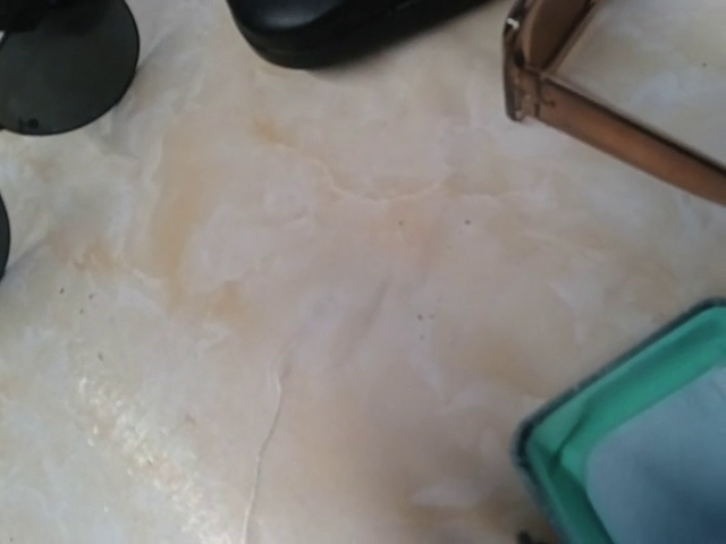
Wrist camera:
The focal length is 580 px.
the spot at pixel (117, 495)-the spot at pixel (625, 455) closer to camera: spot at pixel (625, 455)
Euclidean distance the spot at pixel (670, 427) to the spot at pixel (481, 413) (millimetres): 48
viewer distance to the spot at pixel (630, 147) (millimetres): 131
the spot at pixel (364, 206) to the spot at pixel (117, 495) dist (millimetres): 115
